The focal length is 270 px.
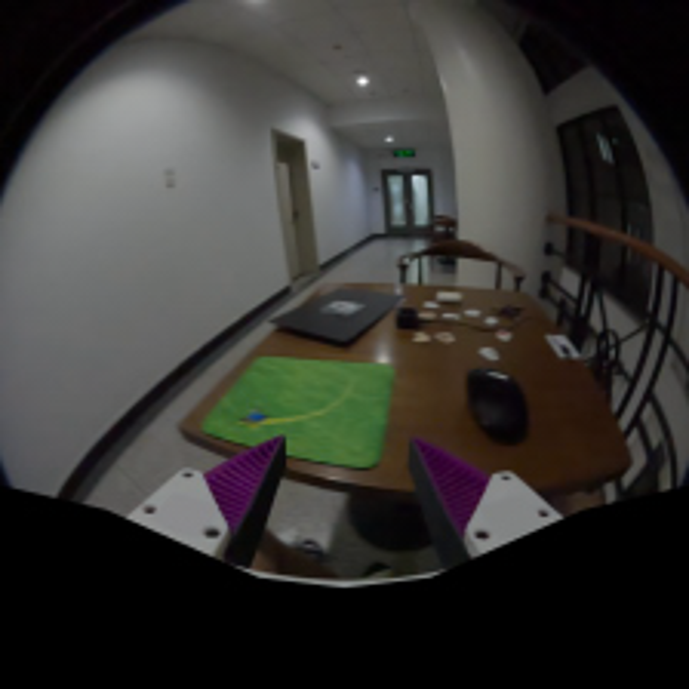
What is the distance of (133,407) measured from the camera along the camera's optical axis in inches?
52.26

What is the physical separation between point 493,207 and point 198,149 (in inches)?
84.99

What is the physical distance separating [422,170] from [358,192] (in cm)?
184.1

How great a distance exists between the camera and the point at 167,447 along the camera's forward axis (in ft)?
3.918

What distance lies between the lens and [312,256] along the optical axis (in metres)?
3.743

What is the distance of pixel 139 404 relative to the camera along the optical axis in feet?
4.536

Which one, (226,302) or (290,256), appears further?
(290,256)

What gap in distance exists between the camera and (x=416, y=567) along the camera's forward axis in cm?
65.6

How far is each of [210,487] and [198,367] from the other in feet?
7.062

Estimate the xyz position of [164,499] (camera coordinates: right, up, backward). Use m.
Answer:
(-0.067, -0.058, -0.069)

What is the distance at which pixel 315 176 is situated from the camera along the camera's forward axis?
3369 millimetres

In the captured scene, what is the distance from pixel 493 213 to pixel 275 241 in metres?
2.245

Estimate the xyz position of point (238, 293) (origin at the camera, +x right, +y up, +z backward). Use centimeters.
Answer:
(-98.6, 46.1, -233.0)

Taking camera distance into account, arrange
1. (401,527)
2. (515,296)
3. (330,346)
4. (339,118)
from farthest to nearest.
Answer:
(339,118)
(401,527)
(515,296)
(330,346)

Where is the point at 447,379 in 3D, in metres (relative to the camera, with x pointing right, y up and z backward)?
(0.163, -0.058, -0.404)

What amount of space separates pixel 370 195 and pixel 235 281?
5.250 metres

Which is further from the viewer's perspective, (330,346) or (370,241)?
(370,241)

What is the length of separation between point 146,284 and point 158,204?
1.825 ft

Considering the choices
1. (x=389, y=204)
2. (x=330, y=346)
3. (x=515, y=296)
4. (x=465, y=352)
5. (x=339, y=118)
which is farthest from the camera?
(x=389, y=204)

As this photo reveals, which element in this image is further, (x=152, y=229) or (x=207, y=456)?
(x=152, y=229)

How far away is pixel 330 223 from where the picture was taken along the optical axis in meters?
4.123

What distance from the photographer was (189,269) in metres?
1.718

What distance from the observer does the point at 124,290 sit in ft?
3.950
